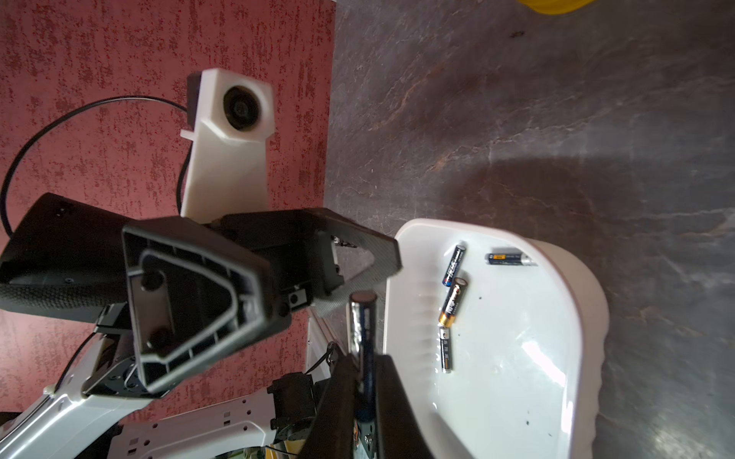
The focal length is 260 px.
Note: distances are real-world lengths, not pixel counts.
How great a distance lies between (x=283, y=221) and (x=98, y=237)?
110mm

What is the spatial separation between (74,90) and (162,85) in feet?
0.440

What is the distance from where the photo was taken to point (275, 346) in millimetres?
747

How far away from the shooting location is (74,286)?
0.153 meters

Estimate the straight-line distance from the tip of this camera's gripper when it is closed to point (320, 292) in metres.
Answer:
0.075

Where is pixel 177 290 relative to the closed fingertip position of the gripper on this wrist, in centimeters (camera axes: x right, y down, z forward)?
(-7.6, -2.6, 0.9)

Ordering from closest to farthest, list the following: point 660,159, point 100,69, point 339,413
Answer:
point 339,413
point 660,159
point 100,69

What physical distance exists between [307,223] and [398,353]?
18.2 centimetres

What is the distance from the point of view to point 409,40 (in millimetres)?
335

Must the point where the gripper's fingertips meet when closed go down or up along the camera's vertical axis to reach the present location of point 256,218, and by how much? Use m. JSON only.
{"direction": "up", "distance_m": 0.054}

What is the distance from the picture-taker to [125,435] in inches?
12.83

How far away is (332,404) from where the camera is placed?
0.070m

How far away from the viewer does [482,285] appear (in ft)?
0.777

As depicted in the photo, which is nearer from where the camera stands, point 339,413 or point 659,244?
point 339,413

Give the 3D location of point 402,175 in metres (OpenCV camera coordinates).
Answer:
(0.054, -0.063, 0.352)

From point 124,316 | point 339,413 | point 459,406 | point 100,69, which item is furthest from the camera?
point 100,69

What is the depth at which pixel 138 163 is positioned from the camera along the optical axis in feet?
1.703

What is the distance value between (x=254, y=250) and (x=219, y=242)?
5.9cm

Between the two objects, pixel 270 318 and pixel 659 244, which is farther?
pixel 659 244

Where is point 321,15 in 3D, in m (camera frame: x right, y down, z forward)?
(-0.098, -0.465, 0.613)

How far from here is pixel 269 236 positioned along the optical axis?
0.154 meters

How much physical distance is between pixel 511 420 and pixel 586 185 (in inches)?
7.18

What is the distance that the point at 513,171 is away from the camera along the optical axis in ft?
0.701

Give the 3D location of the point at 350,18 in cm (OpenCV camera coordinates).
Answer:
(-2.4, -37.2, 49.8)

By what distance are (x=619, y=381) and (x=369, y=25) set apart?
50.6cm

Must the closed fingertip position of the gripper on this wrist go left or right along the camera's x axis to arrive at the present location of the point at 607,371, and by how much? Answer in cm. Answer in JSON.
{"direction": "right", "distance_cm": 15.3}
